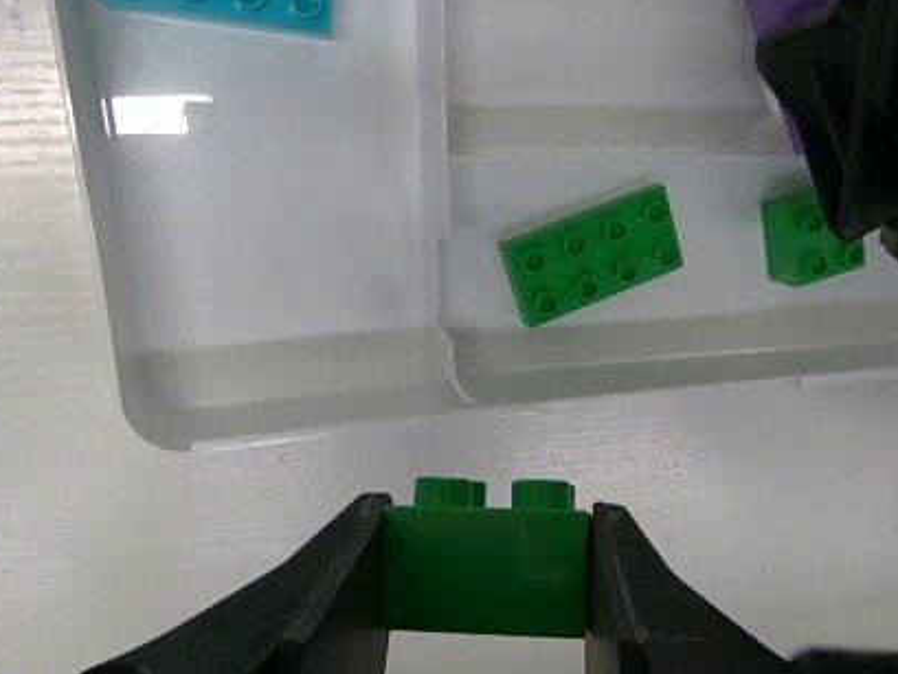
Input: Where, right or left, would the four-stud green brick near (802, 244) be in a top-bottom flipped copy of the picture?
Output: right
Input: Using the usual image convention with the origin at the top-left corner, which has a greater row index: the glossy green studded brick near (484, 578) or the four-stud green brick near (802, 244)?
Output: the glossy green studded brick
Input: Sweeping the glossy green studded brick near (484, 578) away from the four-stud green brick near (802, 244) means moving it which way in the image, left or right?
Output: left
